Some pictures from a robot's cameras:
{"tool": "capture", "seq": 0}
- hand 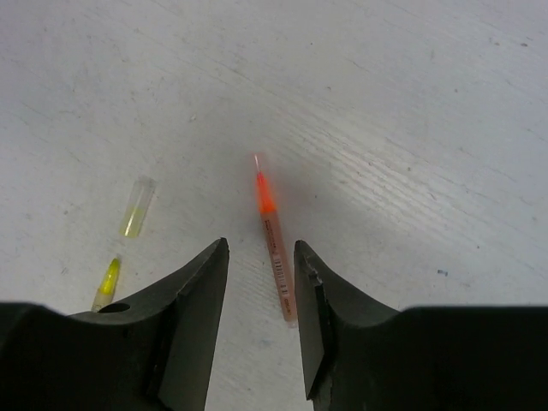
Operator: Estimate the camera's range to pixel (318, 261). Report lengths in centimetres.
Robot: 11.6
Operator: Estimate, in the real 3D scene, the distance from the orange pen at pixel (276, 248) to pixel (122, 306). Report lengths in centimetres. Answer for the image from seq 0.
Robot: 14.9
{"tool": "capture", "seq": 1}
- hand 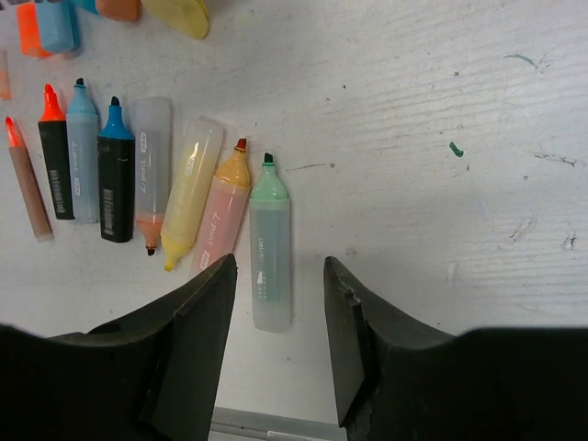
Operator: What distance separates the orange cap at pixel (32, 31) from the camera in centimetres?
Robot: 25.6
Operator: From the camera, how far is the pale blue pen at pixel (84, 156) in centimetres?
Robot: 25.3
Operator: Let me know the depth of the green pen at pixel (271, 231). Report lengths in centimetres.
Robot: 20.9
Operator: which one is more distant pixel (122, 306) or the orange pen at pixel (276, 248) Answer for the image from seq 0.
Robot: orange pen at pixel (276, 248)
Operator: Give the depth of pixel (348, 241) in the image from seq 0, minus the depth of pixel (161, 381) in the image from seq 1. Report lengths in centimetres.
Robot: 15.7
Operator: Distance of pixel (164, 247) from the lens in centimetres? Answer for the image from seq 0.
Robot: 23.9
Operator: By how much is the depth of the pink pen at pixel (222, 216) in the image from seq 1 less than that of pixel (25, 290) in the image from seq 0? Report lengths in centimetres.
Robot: 4.4
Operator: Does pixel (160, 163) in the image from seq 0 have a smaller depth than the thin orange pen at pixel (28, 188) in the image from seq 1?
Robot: Yes.
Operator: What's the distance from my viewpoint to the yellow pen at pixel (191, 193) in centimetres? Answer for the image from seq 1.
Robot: 22.0
